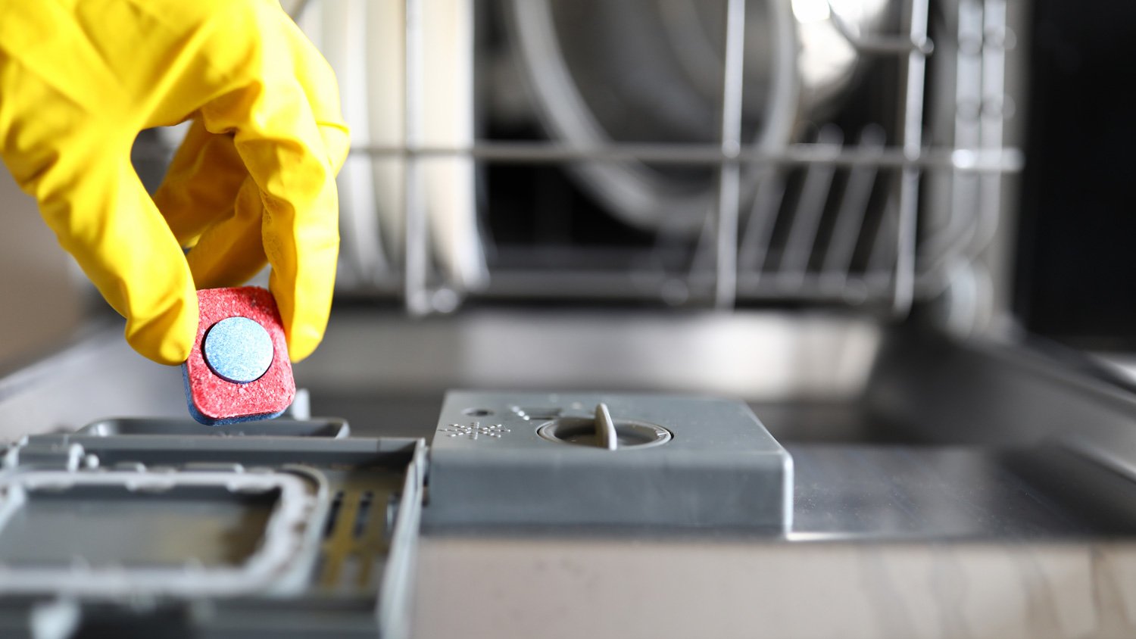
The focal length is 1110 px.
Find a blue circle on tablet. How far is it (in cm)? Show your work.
Pixel: (238, 350)
Opposite edges: (204, 338), (272, 361)
Span in the image = sqrt((272 - 204)**2 + (361 - 338)**2) = 72 px
Physical span ~ 1.9 cm
Depth = focal length * physical span / span in the image = 1110 * 1.9 / 72 = 29.3 cm
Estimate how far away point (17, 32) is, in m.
0.265
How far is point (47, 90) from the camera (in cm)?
26.8
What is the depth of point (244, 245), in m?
0.330
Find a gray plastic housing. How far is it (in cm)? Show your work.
Pixel: (607, 479)
Opposite edges: (429, 459), (791, 472)
Span in the image = sqrt((791 - 429)**2 + (472 - 459)**2) = 362 px
Physical span ~ 9.5 cm
Depth = focal length * physical span / span in the image = 1110 * 9.5 / 362 = 29.1 cm
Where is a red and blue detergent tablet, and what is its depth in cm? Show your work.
Pixel: (238, 359)
Opposite edges: (235, 422), (240, 288)
Span in the image = sqrt((240 - 235)**2 + (422 - 288)**2) = 134 px
Physical span ~ 3.6 cm
Depth = focal length * physical span / span in the image = 1110 * 3.6 / 134 = 29.8 cm
